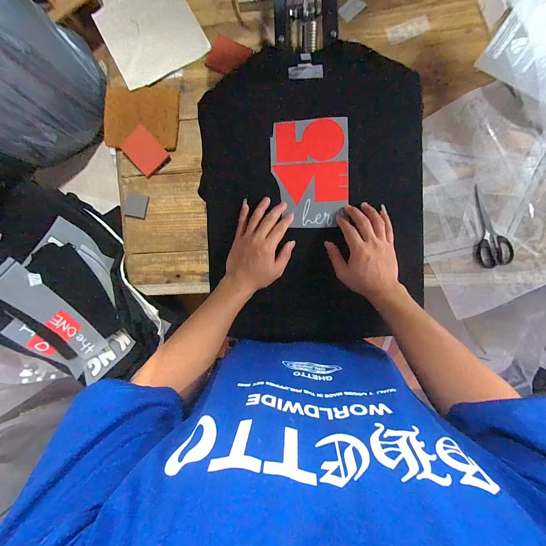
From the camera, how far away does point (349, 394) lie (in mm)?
291

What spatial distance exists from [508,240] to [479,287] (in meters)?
0.126

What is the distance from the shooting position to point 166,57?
2.024 feet

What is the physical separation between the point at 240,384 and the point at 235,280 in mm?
180

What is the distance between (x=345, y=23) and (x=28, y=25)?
2.194ft

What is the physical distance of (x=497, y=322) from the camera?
0.853 meters

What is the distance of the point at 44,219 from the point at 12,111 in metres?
0.296

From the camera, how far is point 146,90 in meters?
0.611

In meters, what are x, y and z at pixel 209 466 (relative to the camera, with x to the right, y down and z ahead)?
(-0.048, 0.146, 0.191)

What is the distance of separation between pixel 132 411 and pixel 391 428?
10.93 inches

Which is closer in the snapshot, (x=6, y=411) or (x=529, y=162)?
(x=529, y=162)

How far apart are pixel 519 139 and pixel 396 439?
0.727 m

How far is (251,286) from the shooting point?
0.435 m

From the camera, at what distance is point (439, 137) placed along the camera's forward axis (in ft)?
1.874

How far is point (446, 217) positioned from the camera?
1.928 ft

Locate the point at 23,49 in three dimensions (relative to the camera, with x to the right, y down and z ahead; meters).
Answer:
(-0.473, -0.423, 0.480)

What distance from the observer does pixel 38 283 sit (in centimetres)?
65.9

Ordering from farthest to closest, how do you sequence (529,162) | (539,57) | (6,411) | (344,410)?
(6,411)
(529,162)
(539,57)
(344,410)

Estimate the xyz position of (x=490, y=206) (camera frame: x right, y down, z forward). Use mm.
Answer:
(500, -153, 581)

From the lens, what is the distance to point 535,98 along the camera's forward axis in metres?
0.502

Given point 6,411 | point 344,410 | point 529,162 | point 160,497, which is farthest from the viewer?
point 6,411

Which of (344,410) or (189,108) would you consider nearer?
(344,410)

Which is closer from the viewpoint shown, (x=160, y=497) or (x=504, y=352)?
(x=160, y=497)
